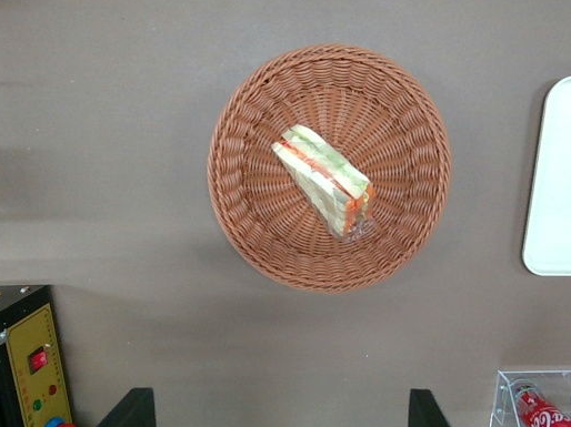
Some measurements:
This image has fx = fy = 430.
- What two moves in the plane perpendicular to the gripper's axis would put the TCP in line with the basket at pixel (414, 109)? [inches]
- You'd move 5.2 in to the right and 6.7 in up.
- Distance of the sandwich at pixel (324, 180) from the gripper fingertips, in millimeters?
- Close to 332 mm.
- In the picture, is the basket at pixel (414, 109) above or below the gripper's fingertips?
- The basket at pixel (414, 109) appears above the gripper's fingertips in the picture.
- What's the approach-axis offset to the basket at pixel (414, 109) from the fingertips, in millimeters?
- 385 mm in the pointing direction.
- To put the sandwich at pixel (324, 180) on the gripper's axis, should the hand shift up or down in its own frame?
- Go up.
